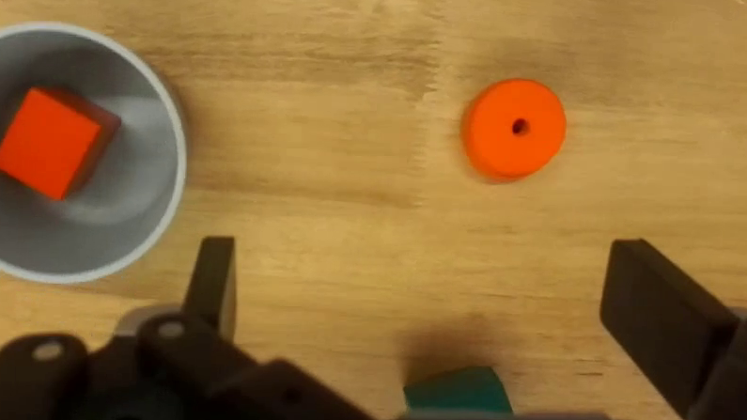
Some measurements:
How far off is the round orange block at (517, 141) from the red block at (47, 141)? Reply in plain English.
Straight-line distance, the red block at (47, 141) to the round orange block at (517, 141): 174mm.

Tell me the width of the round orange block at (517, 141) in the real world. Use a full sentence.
The true width of the round orange block at (517, 141) is 40mm.

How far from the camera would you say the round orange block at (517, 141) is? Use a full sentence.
Relative to the camera, the round orange block at (517, 141) sits at a depth of 265mm.

